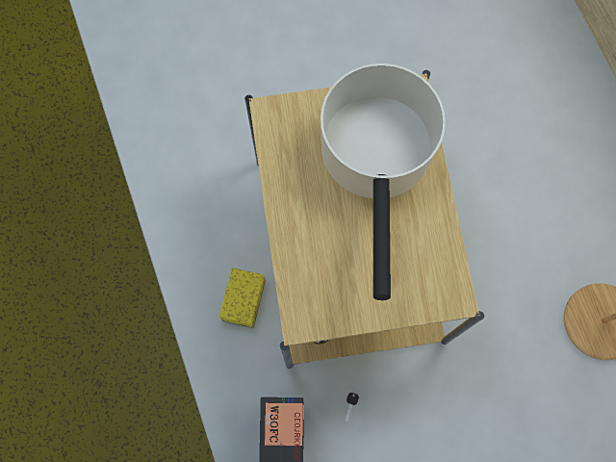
depth from camera for the pot @ <380, 140>
Report lengths in feet. Answer in JSON.
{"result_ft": 3.5}
Please report the distance between the lens and the point at <364, 147>. Report lengths in feet. Answer in JSON.
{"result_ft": 3.5}
i need the depth for the point at <227, 295>
Report lengths in feet. Answer in JSON.
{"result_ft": 4.1}
